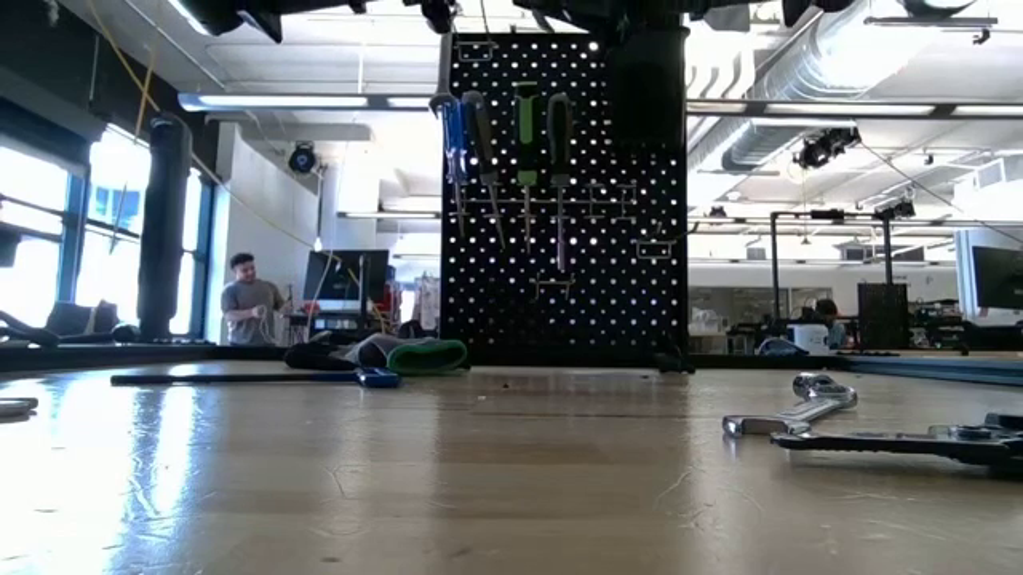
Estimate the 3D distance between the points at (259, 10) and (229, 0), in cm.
3.7
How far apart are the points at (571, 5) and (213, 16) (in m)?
0.275
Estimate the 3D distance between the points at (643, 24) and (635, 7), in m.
0.014
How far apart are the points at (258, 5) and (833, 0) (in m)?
0.432
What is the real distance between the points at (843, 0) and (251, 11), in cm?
44.4
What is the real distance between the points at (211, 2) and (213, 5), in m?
0.003
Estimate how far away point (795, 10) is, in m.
0.376
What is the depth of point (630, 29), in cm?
44.4
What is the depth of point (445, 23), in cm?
46.4
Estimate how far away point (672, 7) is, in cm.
38.5
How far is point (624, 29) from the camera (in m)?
0.444
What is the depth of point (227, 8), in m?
0.402
